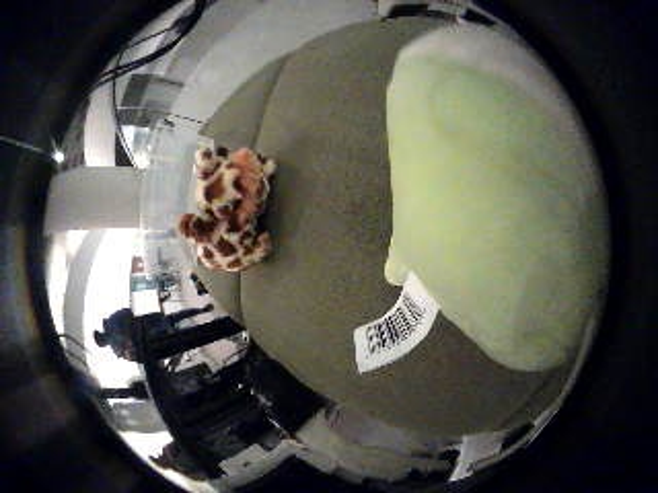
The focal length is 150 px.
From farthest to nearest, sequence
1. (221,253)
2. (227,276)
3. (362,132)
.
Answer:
1. (227,276)
2. (221,253)
3. (362,132)

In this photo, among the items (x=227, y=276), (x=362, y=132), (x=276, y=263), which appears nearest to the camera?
(x=362, y=132)

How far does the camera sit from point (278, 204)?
19.5 cm

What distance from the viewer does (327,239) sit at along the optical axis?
158mm

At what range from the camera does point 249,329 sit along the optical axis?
0.960 ft

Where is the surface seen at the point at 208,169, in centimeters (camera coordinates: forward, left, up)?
(12.9, 12.5, 7.7)

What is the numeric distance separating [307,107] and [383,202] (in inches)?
7.08

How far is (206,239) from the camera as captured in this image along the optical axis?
6.01 inches

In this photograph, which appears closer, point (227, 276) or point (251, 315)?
point (251, 315)

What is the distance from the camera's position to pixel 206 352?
248.6 cm

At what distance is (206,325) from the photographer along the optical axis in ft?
1.146

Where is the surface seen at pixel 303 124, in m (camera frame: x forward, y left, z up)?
(0.176, 0.031, 0.160)

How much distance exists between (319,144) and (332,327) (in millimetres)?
209

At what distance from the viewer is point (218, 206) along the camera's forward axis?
144 millimetres

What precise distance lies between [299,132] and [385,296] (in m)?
0.222

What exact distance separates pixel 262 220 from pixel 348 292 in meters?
0.157

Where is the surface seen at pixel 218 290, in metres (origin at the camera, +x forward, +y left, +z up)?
(0.358, 0.292, -0.131)

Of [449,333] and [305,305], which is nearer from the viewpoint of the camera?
[449,333]

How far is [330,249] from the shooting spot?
15.7 centimetres

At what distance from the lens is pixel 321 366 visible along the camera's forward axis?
17.1 cm

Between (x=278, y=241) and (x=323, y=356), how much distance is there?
15.9cm

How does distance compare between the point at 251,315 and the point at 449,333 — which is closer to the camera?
the point at 449,333

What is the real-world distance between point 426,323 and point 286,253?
16.9 centimetres
